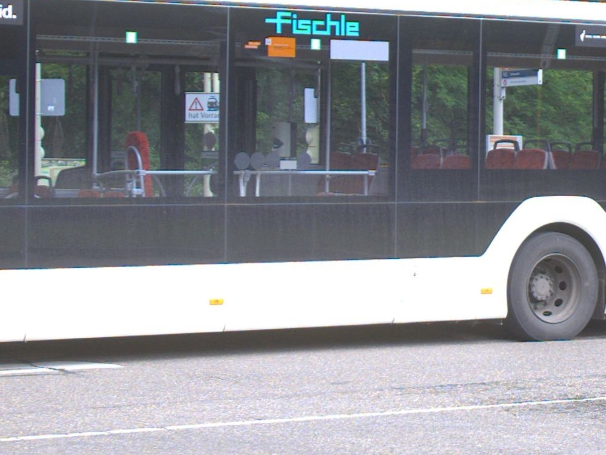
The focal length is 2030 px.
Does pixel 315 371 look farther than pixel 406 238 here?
No

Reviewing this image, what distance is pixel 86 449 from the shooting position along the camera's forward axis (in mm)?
10837

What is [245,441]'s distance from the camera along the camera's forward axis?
11203 mm

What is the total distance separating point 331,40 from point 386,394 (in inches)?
138

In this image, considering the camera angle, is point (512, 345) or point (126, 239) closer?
point (126, 239)

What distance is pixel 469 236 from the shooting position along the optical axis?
16568mm

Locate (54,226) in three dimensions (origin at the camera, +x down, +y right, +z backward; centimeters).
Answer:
(-1, -179, -1470)

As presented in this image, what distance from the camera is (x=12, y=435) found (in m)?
11.4

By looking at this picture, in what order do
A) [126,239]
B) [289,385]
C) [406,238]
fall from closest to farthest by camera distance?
[289,385] < [126,239] < [406,238]

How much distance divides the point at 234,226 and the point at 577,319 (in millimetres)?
3453

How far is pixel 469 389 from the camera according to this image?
13.8 meters

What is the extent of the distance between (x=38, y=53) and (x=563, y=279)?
5221 mm

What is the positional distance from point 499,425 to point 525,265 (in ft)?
16.2

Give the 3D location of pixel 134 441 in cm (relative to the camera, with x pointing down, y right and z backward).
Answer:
(117, -93, -1128)

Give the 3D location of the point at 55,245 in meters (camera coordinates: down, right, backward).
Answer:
(0.13, -1.77, -14.70)

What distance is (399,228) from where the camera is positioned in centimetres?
1621

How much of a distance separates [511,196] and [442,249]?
771mm

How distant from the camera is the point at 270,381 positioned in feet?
46.9

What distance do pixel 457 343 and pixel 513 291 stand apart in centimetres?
89

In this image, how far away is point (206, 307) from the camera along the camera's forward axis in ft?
50.4

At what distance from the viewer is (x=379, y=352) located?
1634 cm

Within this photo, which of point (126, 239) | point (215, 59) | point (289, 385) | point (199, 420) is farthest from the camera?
point (215, 59)

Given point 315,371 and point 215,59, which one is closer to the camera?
point 315,371
